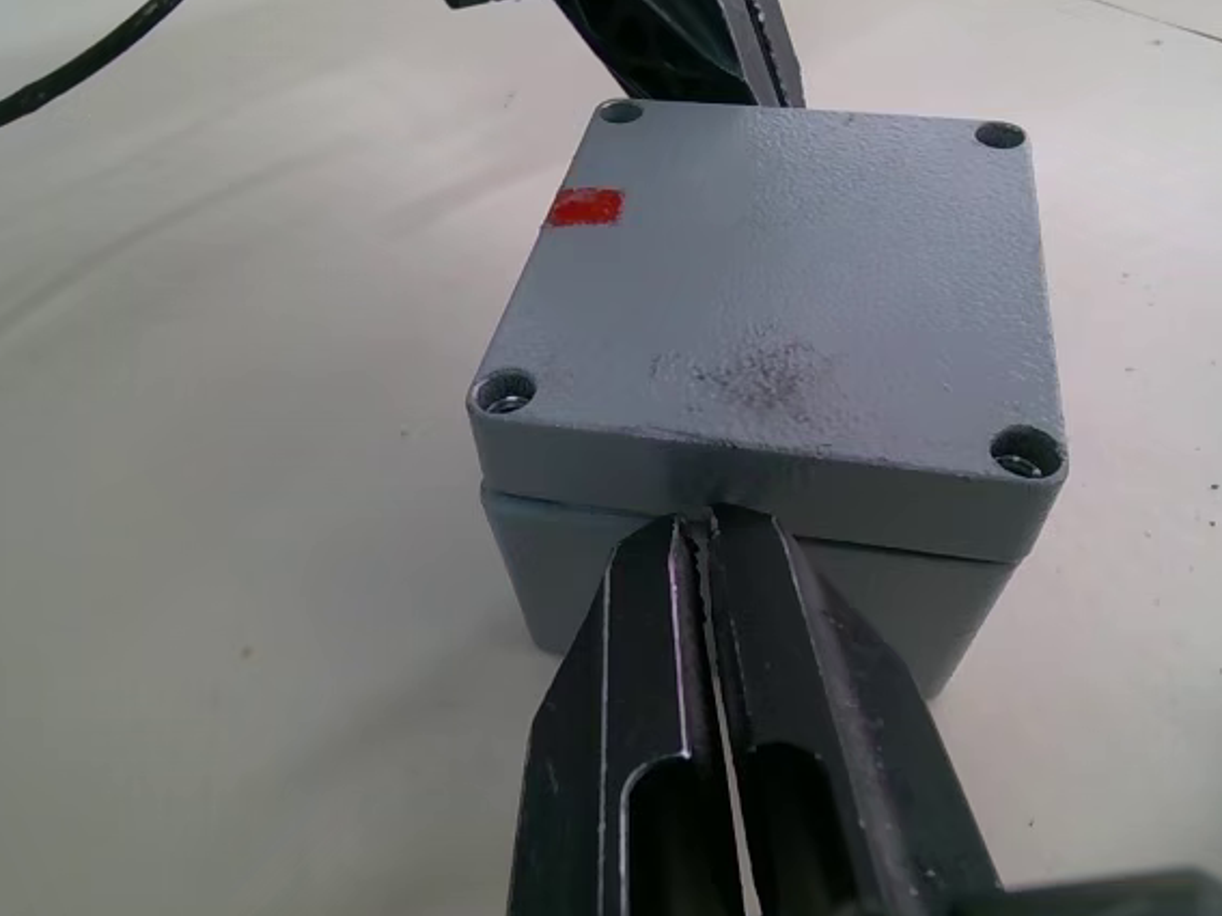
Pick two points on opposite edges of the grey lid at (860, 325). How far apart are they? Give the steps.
True size ≈ 6.7 cm
Opposite edges: (520, 279), (1053, 352)
Size in pixels = sqrt((1053 - 520)^2 + (352 - 279)^2) = 538 px
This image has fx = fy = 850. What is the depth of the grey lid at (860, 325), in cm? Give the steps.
Distance from the camera = focal length * true size / size in pixels = 850 * 6.7 / 538 = 10.6 cm
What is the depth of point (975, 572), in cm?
10.1
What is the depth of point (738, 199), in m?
0.123
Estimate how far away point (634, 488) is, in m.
0.100
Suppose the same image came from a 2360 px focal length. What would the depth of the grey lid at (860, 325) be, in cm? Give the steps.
Distance from the camera = focal length * true size / size in pixels = 2360 * 6.7 / 538 = 29.4 cm
